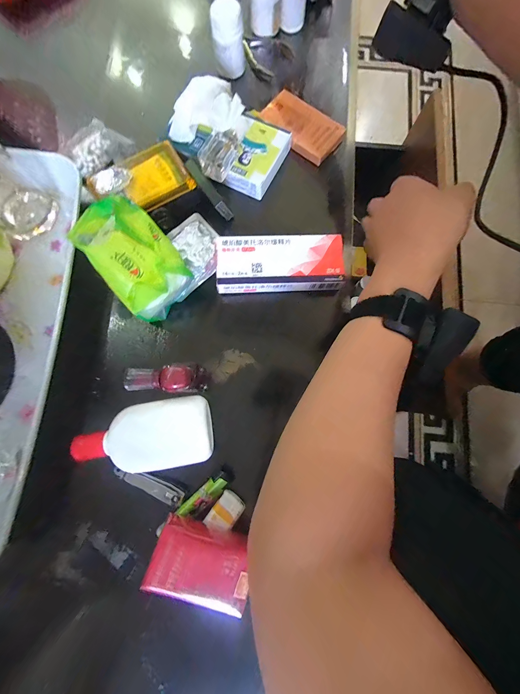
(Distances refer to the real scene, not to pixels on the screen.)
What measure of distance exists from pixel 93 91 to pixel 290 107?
0.43 m

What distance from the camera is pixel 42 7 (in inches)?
16.00

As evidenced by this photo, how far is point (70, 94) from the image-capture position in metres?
0.48

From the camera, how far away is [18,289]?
0.29 m

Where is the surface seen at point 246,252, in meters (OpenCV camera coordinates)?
(-0.015, -0.101, 0.272)

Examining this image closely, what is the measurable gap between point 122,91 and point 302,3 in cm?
36.5

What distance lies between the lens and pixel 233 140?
10.95 inches

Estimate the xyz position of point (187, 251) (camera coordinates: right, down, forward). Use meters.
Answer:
(-0.082, -0.107, 0.287)

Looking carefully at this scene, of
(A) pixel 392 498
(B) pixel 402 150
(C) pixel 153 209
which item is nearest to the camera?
(A) pixel 392 498

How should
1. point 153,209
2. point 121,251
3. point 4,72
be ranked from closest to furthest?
point 121,251 → point 153,209 → point 4,72

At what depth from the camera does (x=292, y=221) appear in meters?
0.50

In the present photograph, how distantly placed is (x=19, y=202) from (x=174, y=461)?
345mm

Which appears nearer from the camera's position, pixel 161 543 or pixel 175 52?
pixel 161 543

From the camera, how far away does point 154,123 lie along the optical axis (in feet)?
1.77

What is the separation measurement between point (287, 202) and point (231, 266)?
11.55 inches

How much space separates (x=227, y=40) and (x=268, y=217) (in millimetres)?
226

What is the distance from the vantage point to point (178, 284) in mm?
249

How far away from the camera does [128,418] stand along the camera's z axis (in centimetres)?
24.8

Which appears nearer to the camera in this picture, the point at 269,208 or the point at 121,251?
the point at 121,251

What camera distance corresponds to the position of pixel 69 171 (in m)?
0.29

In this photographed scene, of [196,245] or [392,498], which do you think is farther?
[196,245]

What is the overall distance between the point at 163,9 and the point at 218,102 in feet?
1.17

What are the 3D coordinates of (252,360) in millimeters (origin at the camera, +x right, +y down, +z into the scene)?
(-9, 15, 278)
